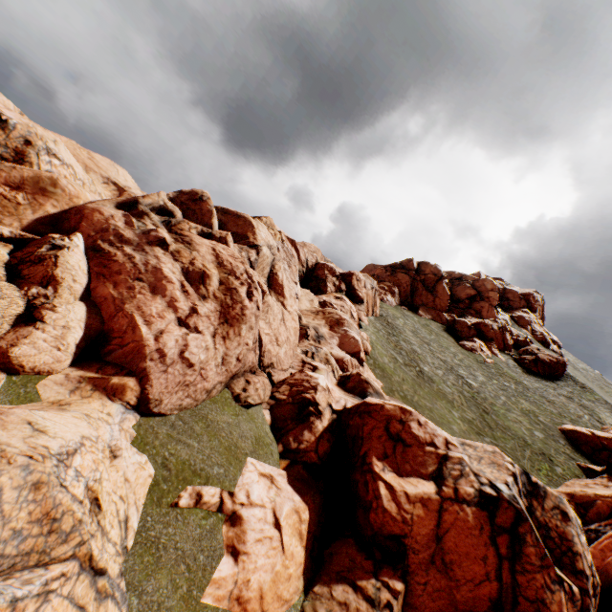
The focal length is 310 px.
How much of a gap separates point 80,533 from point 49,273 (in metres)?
7.77

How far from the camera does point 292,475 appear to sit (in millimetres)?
10852

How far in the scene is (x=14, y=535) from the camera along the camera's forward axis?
4.36 meters

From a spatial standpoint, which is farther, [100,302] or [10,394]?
[100,302]

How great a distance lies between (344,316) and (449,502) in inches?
773

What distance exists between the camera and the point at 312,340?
24.8 metres

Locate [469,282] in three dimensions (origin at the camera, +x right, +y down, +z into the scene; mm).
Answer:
(37784, -5398, 70500)

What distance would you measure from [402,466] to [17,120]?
73791 mm

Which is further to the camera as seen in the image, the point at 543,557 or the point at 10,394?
the point at 543,557

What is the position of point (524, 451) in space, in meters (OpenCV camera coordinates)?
(20.99, 14.01, 29.39)

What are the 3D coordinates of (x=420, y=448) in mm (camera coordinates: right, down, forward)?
(4394, 5460, 11766)

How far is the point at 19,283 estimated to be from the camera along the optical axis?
30.3ft

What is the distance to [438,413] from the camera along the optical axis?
29.5 meters

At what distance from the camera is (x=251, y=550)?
7.94 meters

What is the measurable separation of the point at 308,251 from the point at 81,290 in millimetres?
34488

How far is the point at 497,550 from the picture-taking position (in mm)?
9977

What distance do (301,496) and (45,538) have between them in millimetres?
7454

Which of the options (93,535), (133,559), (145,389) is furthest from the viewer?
(145,389)

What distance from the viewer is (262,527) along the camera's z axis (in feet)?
27.8

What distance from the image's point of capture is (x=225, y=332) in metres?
11.9

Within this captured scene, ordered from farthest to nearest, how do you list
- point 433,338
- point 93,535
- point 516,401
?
1. point 433,338
2. point 516,401
3. point 93,535

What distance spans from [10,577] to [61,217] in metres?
11.7
